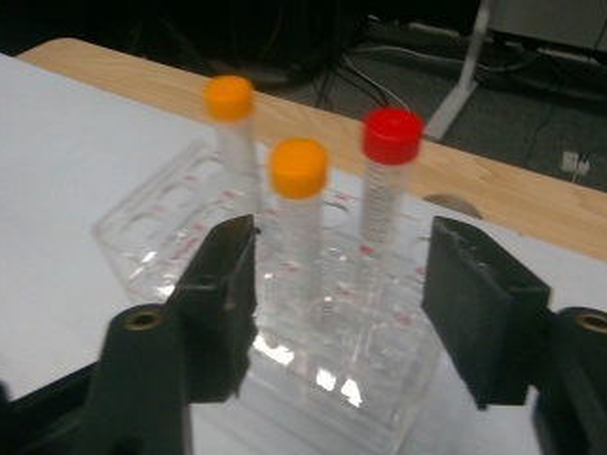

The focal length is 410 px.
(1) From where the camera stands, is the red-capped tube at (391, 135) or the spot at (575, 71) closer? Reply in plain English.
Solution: The red-capped tube at (391, 135), I think.
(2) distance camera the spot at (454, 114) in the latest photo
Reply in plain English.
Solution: That's 143.5 cm.
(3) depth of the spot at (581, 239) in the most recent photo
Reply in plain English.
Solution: That's 29.6 cm.
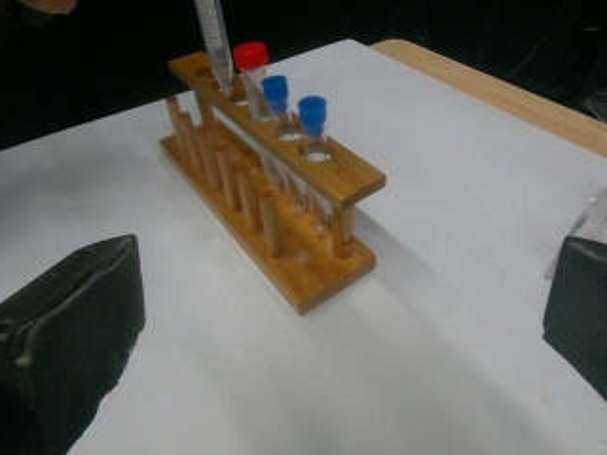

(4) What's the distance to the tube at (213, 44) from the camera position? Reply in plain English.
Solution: Roughly 28.4 cm from the viewpoint.
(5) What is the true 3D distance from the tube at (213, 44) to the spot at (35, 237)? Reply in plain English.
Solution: Around 21.6 cm, point to point.
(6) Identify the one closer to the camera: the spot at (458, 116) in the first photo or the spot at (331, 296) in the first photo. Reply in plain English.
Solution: The closer one is the spot at (331, 296) in the first photo.
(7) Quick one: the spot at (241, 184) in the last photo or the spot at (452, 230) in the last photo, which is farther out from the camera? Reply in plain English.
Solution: Probably the spot at (452, 230) in the last photo.
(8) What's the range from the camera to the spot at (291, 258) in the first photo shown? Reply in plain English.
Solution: Its depth is about 17.4 cm.
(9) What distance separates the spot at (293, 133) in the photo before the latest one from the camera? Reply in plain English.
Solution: Somewhere near 39.0 cm.
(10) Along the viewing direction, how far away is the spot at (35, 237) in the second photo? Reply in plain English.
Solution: Maybe 33.7 cm.
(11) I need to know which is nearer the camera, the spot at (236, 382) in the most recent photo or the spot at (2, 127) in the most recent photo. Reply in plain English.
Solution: It looks like the spot at (236, 382) in the most recent photo is nearer.
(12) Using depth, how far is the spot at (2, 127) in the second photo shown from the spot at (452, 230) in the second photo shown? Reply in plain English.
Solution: They're about 121.6 cm apart.
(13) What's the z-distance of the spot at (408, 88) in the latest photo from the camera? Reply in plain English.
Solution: Looks like 49.5 cm.
